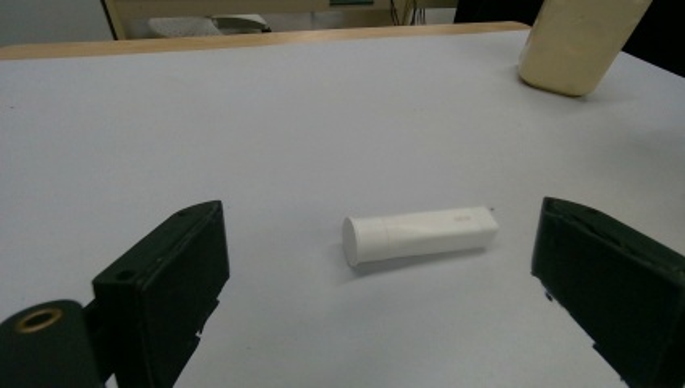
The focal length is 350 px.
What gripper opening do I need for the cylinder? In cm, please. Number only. 2.5
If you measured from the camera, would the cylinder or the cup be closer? cylinder
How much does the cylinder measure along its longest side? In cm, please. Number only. 9.1
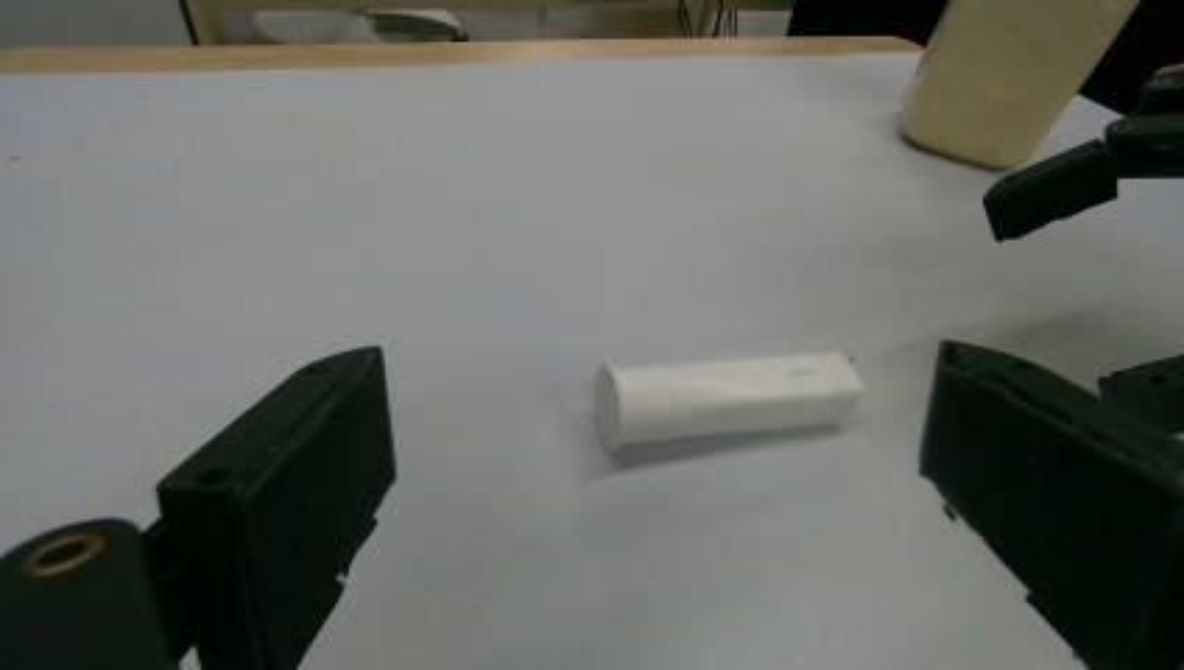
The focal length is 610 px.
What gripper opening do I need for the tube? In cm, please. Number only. 2.4
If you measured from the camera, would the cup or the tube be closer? tube
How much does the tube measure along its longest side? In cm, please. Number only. 9.2
